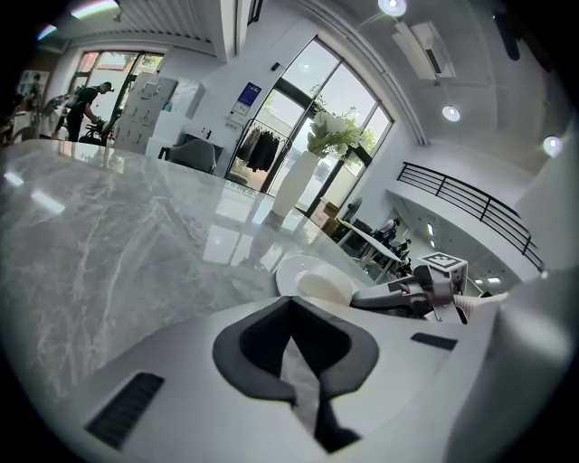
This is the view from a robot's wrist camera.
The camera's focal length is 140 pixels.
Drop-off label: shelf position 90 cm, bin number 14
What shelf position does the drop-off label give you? The label gives a shelf position of 90 cm.
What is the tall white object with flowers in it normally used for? Holding and displaying flowers
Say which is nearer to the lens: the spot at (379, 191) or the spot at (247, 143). The spot at (247, 143).
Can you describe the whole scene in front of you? I'm looking across a glossy grey marble-patterned table with white dishware and a tall white vase of flowers on it. Behind it is a bright, high-ceilinged room with white walls, large windows and a railed upper level. A person in dark clothes is leaning over on the far left, and another gripper-like device is on the right.
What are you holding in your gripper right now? Nothing
